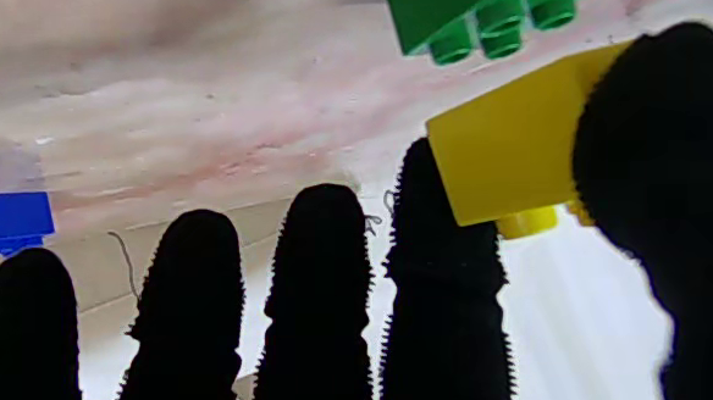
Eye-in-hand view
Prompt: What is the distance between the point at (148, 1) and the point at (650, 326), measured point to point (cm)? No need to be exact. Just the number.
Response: 72

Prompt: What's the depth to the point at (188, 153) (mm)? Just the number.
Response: 283

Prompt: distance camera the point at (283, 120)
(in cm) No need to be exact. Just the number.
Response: 27

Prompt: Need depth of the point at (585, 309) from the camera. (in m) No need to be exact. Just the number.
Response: 0.70

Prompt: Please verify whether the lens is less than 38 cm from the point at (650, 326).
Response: No.

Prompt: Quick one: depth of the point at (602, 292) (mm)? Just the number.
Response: 720

